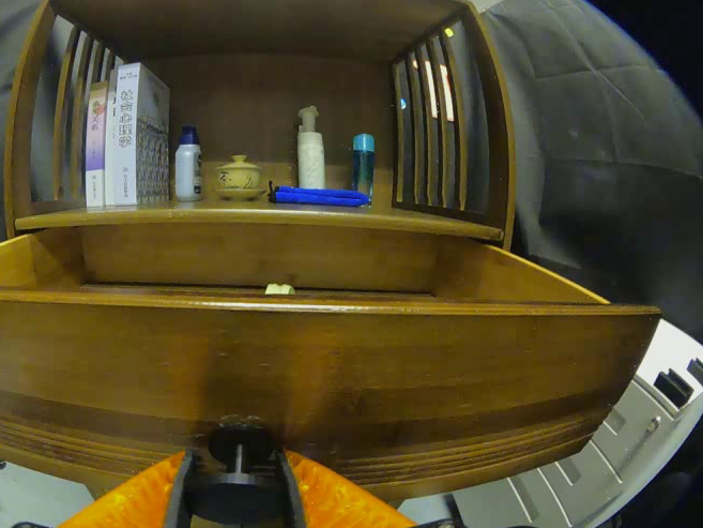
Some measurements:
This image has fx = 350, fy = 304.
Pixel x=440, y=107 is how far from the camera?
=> Maybe 0.473 m.
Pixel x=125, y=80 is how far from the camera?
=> Maybe 0.346 m.
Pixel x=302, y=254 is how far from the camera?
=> Maybe 0.439 m.
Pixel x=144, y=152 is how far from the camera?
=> Maybe 0.411 m.
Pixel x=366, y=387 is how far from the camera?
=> Maybe 0.149 m.
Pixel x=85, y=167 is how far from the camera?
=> Maybe 0.389 m.
